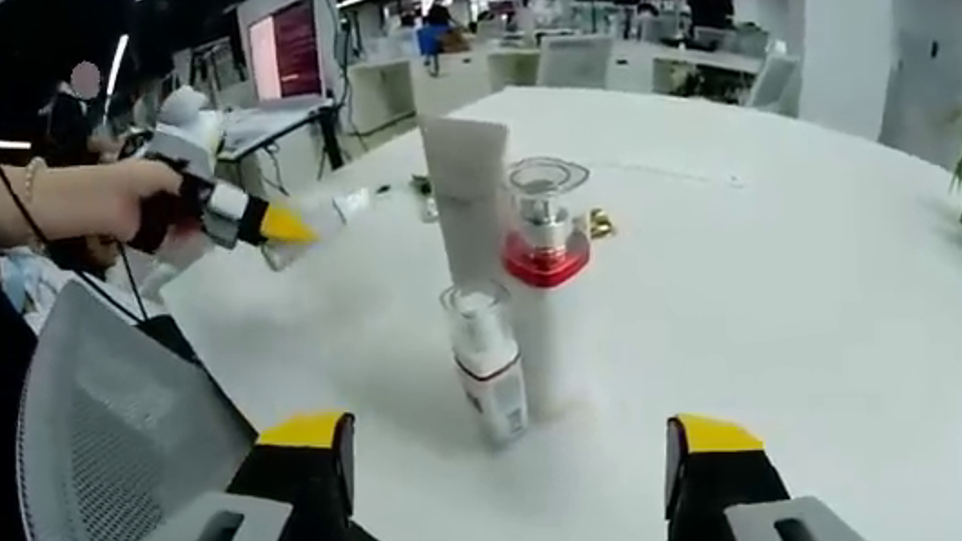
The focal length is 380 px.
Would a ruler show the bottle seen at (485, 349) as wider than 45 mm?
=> no
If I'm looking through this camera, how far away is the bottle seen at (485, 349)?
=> 0.177 m
